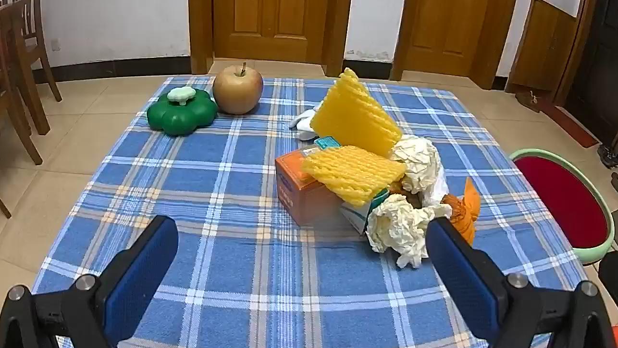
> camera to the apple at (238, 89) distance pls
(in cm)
37.1 cm
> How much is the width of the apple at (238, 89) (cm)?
6.9 cm
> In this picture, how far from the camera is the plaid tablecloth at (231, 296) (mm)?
187 mm
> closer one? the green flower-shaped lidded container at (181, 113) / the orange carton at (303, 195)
the orange carton
